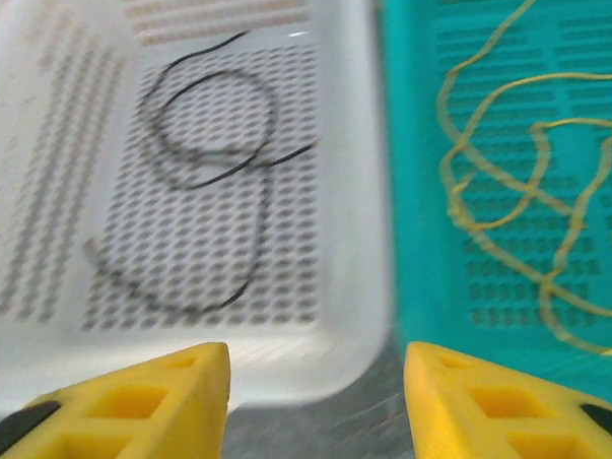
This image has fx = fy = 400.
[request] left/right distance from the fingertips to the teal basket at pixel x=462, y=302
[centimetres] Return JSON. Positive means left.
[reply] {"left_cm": -9.0}
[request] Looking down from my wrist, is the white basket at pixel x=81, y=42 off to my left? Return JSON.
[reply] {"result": true}
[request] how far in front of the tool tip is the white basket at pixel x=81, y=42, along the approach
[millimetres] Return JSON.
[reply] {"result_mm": 290}
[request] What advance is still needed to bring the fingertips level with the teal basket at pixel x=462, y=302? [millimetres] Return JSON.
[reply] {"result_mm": 128}
